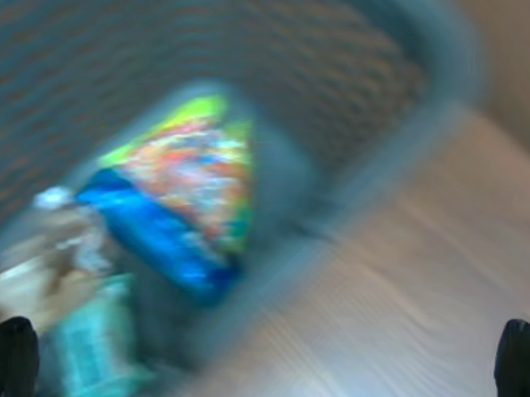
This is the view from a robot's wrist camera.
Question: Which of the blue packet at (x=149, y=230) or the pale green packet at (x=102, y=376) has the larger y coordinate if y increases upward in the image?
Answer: the blue packet

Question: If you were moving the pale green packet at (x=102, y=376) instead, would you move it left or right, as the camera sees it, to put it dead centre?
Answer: right

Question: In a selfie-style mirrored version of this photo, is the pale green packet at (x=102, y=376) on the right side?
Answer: yes

